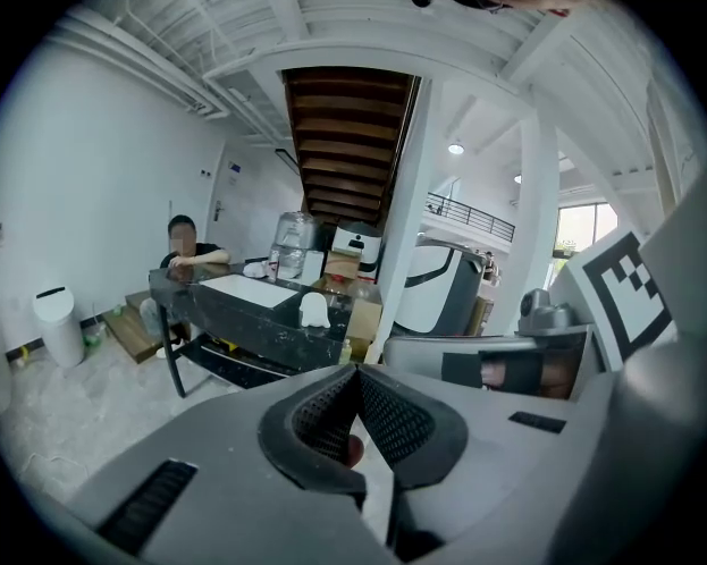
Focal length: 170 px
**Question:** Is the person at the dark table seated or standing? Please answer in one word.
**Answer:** Seated

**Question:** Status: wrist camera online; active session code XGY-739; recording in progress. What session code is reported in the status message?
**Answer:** The reported session code is XGY-739.

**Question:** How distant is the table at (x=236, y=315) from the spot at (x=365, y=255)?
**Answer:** 1.5 metres

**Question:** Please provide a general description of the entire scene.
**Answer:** The photograph is a wide-angle view of a bright interior with white walls, exposed ceiling beams and a dark wooden staircase. A person is at a dark table that holds a white sheet, containers and other items, while a large black and white object is visible beyond a pillar. A grey gripper with dark textured jaws occupies the foreground, and a panel with a black and white square marker is on the right.

